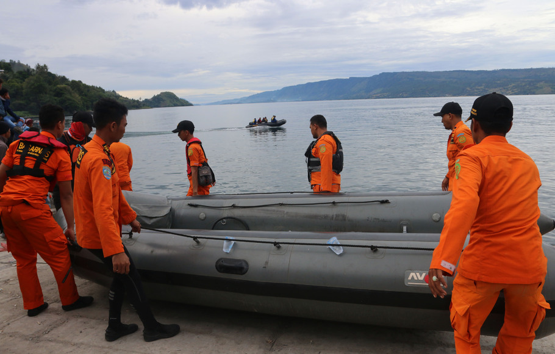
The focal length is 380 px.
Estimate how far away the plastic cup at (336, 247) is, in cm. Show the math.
Edges: (330, 238), (340, 254)
True span ~ 15.2 cm
Span in the image = sqrt((340 - 330)**2 + (254 - 238)**2) = 19 px
Distance from the camera = focal length * true span / span in the image = 380 * 15.2 / 19 = 304.0 cm
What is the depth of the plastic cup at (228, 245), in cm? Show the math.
Edges: (231, 237), (226, 253)
True span ~ 14.4 cm
Span in the image = sqrt((231 - 226)**2 + (253 - 237)**2) = 17 px
Distance from the camera = focal length * true span / span in the image = 380 * 14.4 / 17 = 321.9 cm
